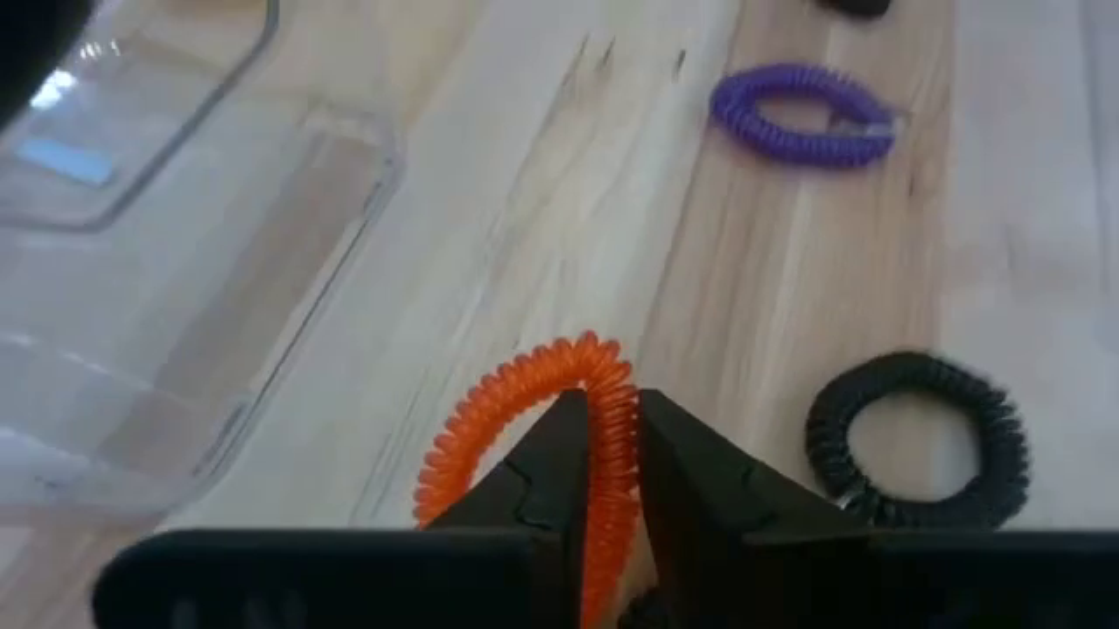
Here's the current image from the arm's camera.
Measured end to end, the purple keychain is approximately 6.1 cm.
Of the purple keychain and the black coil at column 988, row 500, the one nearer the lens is the black coil.
